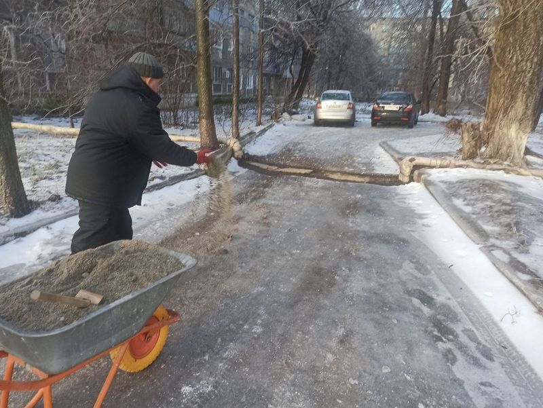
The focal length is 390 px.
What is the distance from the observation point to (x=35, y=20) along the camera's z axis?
11.5 m

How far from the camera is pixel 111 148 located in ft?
9.72

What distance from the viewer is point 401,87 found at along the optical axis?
4984 centimetres

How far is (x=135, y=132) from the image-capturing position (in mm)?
2893

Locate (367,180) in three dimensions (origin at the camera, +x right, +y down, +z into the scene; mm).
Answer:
(2132, -527, 8695)

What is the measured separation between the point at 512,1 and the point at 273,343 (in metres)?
8.33

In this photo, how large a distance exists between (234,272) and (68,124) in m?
14.0

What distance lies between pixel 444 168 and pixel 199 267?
6.27 metres

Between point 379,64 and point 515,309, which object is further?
point 379,64

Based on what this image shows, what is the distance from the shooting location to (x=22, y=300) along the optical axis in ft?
7.09

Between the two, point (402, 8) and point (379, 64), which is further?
point (379, 64)

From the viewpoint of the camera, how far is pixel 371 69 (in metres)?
47.3

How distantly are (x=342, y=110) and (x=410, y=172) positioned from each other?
9814 millimetres

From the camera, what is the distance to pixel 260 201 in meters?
7.00

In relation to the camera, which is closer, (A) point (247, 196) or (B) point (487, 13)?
(A) point (247, 196)

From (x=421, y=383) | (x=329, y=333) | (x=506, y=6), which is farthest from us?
(x=506, y=6)

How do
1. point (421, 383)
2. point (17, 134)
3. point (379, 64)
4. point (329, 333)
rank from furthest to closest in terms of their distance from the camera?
point (379, 64)
point (17, 134)
point (329, 333)
point (421, 383)

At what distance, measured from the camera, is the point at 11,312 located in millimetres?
2070

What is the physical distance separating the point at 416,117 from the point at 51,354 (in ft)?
66.1

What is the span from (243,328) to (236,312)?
9.5 inches

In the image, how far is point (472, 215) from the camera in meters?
5.71

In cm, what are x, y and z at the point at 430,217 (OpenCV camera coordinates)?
(250, 21, 616)

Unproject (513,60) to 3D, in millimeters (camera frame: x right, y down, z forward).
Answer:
(4901, -2901, 7934)
